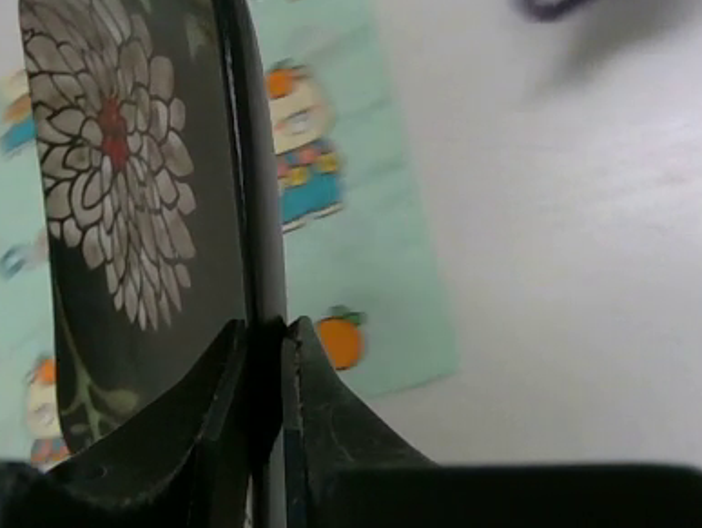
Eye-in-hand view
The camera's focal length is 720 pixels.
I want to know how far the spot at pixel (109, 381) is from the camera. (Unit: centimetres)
about 27.1 cm
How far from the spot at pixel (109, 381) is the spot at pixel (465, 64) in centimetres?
about 27.8 cm
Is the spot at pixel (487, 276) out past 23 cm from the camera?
yes
